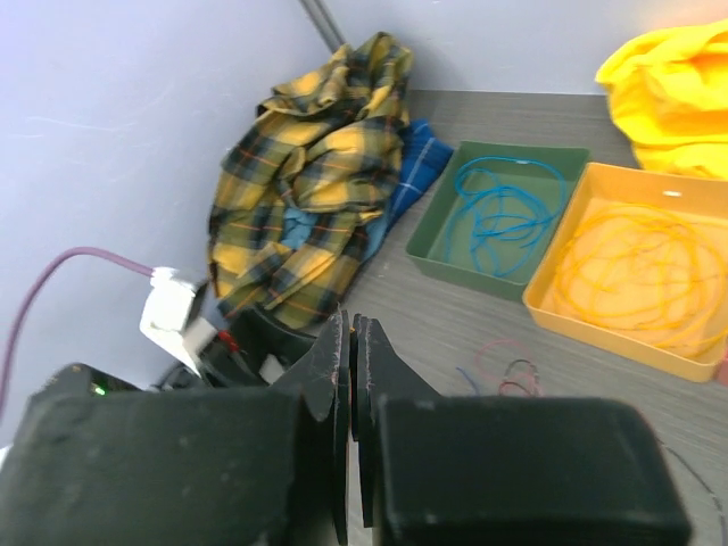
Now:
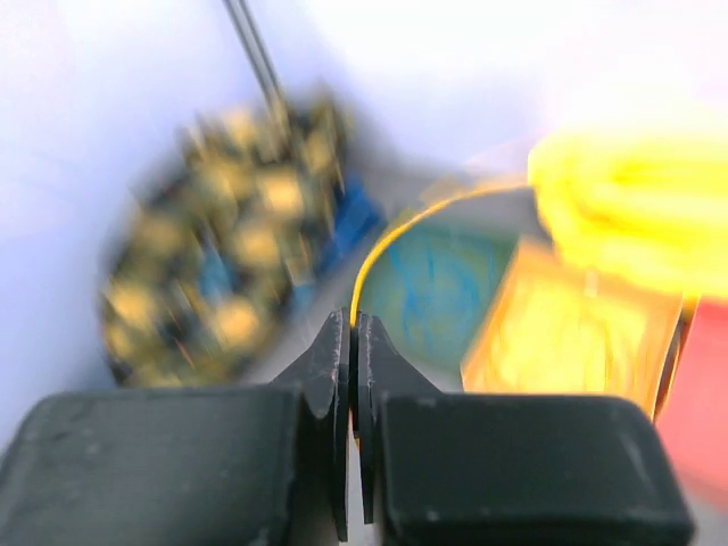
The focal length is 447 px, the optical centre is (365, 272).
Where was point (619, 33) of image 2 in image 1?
out of view
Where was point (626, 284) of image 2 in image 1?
[707, 185]
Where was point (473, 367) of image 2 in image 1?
[535, 285]
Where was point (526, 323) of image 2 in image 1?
[597, 239]
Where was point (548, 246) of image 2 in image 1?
[624, 153]
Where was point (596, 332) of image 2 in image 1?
[677, 241]
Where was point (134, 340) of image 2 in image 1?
[233, 283]
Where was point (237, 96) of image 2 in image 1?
[300, 50]
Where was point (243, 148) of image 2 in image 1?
[310, 100]
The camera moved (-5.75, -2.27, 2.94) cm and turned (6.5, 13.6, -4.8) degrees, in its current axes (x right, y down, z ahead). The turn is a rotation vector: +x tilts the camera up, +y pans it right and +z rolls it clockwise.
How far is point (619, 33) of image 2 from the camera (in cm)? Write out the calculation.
Same point in image 1: out of view, so can't triangulate
Depth ≈ 48.2 cm
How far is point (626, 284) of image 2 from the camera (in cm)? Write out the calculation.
Same point in image 1: (707, 185)
Lens distortion: small
With the camera's turn undone = (707, 185) rotated by (-6.5, -13.6, 4.8) degrees = (563, 265)
Disparity in x = 563 - 626 = -63 px
Pixels from centre = 563 - 365 = 198 px
Depth = (focal length * move right - pixels from centre * move ahead) / disparity = (447 * (-5.75) - 198 * 2.94) / (-63) = (-2570.25 - 582.12) / (-63) = -3152.37 / (-63) = 50.0 cm
